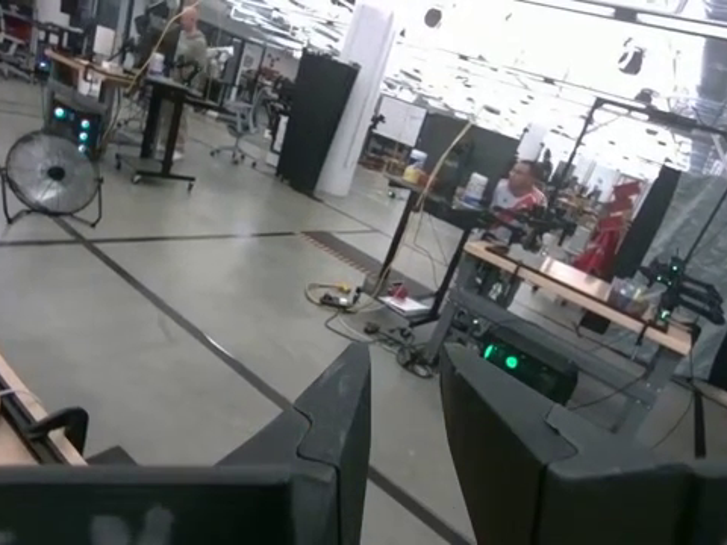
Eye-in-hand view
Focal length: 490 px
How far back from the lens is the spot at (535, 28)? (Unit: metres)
4.671 m
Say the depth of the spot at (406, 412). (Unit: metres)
2.626 m
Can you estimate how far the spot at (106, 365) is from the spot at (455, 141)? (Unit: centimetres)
219.7 cm
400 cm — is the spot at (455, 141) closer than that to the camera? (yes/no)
yes
